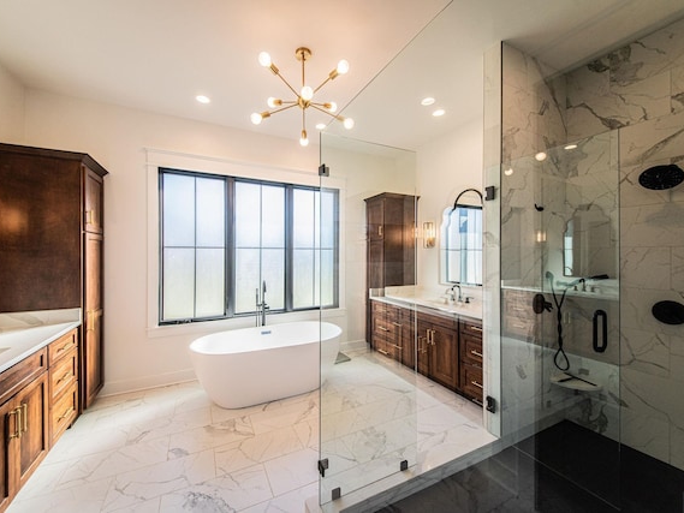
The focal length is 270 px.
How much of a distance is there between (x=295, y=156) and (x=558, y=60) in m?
2.69

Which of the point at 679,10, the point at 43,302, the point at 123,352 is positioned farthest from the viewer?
the point at 123,352

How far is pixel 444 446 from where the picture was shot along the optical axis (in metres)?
2.00

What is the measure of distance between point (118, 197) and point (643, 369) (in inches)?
177

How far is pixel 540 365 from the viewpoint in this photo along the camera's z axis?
2.15 m

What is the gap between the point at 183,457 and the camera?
6.12 ft

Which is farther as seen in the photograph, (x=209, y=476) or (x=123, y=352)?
(x=123, y=352)

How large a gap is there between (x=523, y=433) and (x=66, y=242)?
151 inches

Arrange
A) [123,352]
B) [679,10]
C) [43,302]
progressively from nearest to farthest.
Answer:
1. [679,10]
2. [43,302]
3. [123,352]

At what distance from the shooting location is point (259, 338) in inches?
125

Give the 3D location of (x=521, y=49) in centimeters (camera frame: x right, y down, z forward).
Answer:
(125, -146, 200)

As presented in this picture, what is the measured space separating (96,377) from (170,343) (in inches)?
25.6

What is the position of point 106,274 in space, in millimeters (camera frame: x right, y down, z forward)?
(-2407, 183, 2636)

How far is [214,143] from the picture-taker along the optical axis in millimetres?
3137

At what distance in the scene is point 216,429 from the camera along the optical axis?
2171 millimetres

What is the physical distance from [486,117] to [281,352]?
2569 mm

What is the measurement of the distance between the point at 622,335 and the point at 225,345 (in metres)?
3.37

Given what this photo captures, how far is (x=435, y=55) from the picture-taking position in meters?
2.10

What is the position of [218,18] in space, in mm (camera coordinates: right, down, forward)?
(-830, -1576, 1761)

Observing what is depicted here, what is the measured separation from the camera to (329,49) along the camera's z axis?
206 cm

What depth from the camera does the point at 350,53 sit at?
2106 millimetres

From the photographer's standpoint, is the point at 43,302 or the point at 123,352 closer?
the point at 43,302

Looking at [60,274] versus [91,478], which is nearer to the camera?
[91,478]
